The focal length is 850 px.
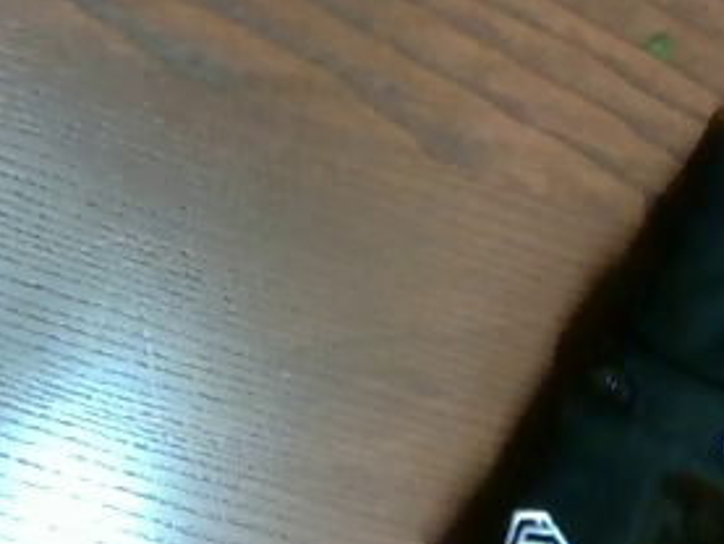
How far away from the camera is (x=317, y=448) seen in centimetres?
29.5

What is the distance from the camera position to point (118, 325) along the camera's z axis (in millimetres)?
260

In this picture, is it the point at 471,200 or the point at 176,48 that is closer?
the point at 176,48

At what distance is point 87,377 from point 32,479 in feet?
0.136

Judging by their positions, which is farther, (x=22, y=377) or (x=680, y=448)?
(x=680, y=448)

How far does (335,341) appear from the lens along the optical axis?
282mm

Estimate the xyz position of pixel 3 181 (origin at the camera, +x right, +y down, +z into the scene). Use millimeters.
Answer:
(-105, -26, 235)

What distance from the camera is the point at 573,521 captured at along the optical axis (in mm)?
289

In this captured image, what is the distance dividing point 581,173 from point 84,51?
0.525 ft

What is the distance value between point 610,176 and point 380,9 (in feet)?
0.311

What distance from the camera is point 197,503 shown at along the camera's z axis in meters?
0.290

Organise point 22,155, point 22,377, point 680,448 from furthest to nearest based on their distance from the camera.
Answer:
point 680,448 > point 22,377 > point 22,155

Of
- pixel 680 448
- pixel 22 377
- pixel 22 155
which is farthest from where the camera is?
pixel 680 448

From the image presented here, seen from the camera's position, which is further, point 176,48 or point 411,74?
point 411,74

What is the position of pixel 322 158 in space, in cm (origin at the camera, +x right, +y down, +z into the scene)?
(-1.3, -3.5, 26.0)

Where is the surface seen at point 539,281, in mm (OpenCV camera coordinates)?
(57, 2, 295)

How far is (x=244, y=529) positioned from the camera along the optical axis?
11.76 inches

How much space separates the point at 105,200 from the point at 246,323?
0.198 ft

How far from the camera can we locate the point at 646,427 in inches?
11.08

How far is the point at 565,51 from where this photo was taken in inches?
10.58

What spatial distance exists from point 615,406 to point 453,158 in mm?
93

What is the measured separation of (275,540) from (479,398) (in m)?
0.086

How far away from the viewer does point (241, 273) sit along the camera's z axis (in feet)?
0.871
